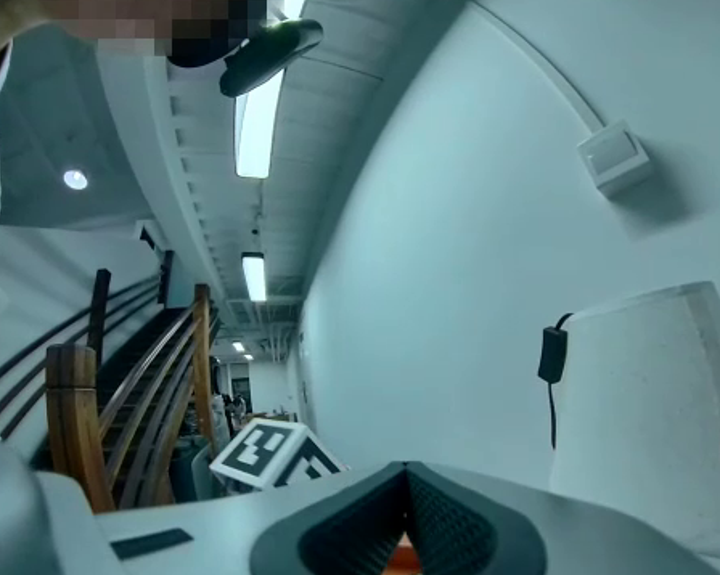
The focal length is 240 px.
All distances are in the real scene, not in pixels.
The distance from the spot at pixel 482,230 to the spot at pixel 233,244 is 256.9 centimeters.
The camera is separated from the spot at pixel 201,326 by 264.7 centimeters.
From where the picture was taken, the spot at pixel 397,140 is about 92.2 centimeters away.
